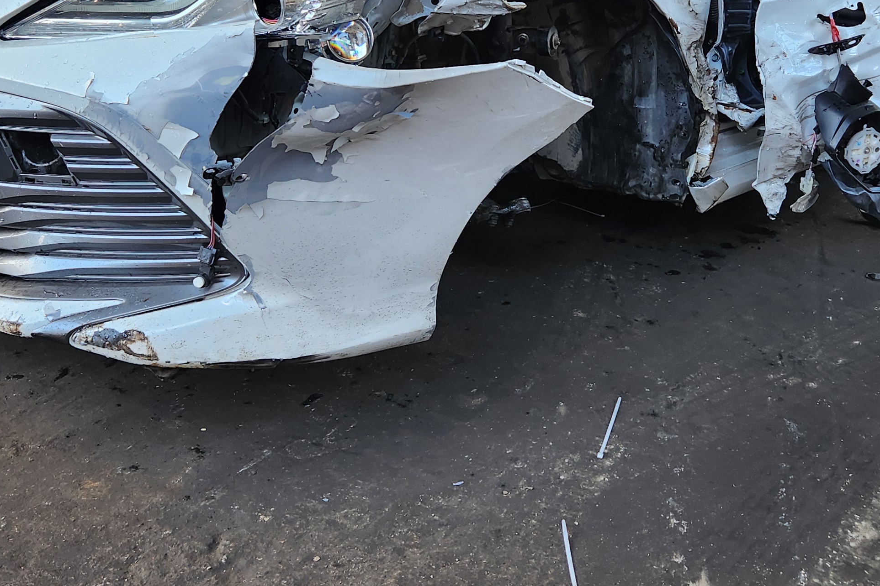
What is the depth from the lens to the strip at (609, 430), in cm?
190.1
